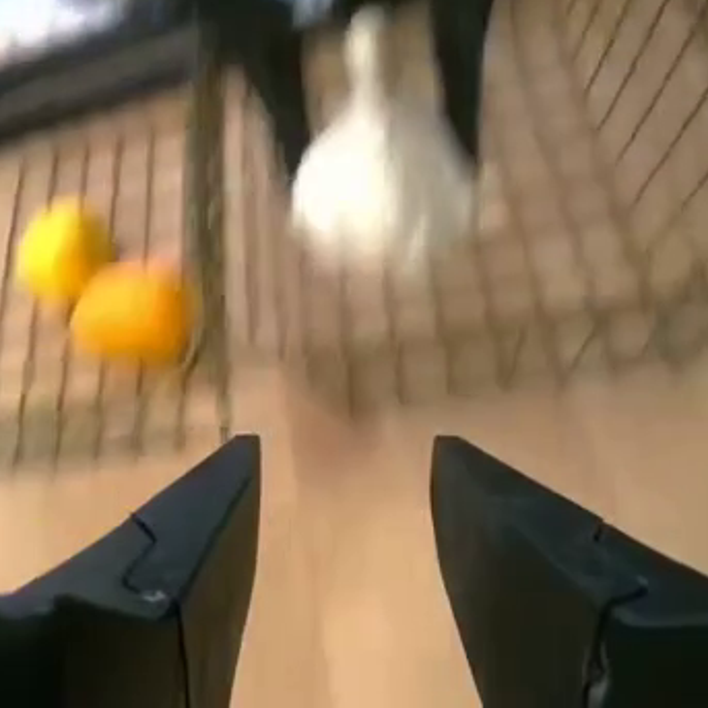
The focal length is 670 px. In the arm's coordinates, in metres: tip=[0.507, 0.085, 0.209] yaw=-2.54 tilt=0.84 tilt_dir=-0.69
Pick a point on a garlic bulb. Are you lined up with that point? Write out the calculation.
Garlic bulb: at (382, 182)
Where the gripper would land if it went straight down: (459, 586)
Gap right in the picture: about 0.003 m
Gap up in the picture: about 0.091 m
Picture right, in the arm's axes = (cos(yaw), sin(yaw)) = (cos(-2.54), sin(-2.54)) = (-0.824, -0.566)
Picture up, in the arm's axes = (-sin(yaw), cos(yaw)) = (0.566, -0.824)
Move = gap right * picture right + gap up * picture up = 0.003 * (-0.824, -0.566) + 0.091 * (0.566, -0.824) = (0.049, -0.077) m
Target = tip + move = (0.507, 0.085) + (0.049, -0.077) = (0.556, 0.008) m
Distance to move = sqrt(0.049^2 + (-0.077)^2) = 0.091 m
Lined up (within 0.02 m)? 0.091 >= 0.02, so no
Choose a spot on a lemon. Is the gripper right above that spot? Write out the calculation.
Lemon: at (67, 242)
Where the gripper would land if it went straight down: (459, 586)
Gap right in the picture: about -0.197 m
Gap up in the picture: about 0.190 m
Picture right, in the arm's axes = (cos(yaw), sin(yaw)) = (cos(-2.54), sin(-2.54)) = (-0.824, -0.566)
Picture up, in the arm's axes = (-sin(yaw), cos(yaw)) = (0.566, -0.824)
Move = gap right * picture right + gap up * picture up = -0.197 * (-0.824, -0.566) + 0.190 * (0.566, -0.824) = (0.270, -0.045) m
Target = tip + move = (0.507, 0.085) + (0.270, -0.045) = (0.777, 0.040) m
Distance to move = sqrt(0.270^2 + (-0.045)^2) = 0.274 m
Lined up (within 0.02 m)? 0.274 >= 0.02, so no
